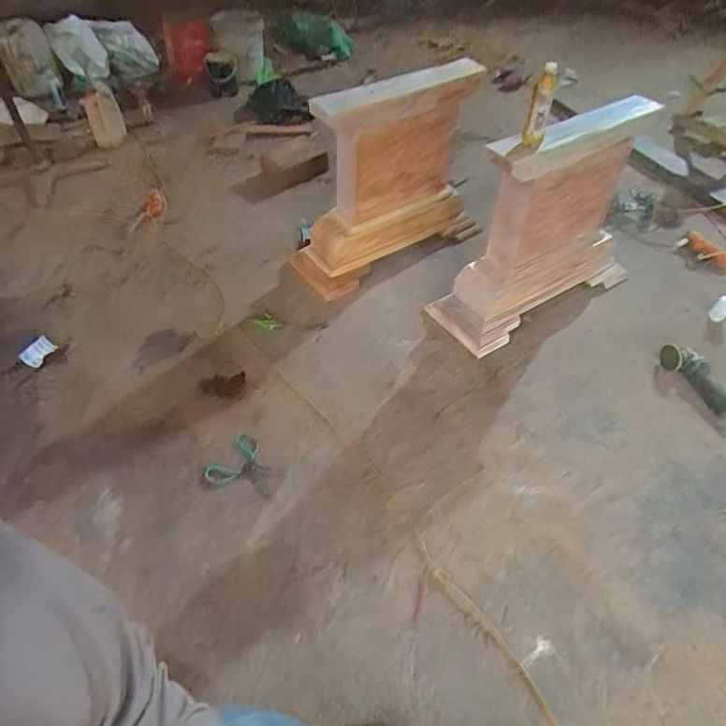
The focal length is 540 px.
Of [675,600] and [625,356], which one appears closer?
[675,600]

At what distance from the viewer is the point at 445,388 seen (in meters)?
1.709

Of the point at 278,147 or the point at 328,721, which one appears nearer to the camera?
the point at 328,721

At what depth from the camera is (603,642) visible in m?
1.229

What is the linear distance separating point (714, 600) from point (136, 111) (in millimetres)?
2584

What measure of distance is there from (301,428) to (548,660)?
0.847 metres

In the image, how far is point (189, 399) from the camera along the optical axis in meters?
1.640

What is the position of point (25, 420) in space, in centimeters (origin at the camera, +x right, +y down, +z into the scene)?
(-107.3, 18.3, 171.7)

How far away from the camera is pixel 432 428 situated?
1.607 metres

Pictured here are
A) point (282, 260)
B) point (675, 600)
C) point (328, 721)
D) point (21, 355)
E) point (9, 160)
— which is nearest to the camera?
point (328, 721)

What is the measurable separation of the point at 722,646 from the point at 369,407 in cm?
103.0

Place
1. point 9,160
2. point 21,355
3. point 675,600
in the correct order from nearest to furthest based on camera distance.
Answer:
1. point 675,600
2. point 21,355
3. point 9,160

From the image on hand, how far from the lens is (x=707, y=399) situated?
5.543 feet

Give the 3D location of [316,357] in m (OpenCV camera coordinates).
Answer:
(-0.149, -0.017, 1.732)

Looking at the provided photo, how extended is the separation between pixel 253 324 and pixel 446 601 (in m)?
1.031

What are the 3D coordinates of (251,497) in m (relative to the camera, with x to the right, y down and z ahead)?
(-0.298, 0.357, 1.437)

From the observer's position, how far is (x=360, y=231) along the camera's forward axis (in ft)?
6.453

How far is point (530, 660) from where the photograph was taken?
1.201 m

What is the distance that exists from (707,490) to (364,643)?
1.027 metres

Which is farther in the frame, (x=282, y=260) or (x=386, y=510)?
(x=282, y=260)

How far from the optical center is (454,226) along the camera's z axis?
2.218m

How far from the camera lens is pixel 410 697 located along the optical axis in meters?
1.135

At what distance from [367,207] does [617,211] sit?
1224 mm
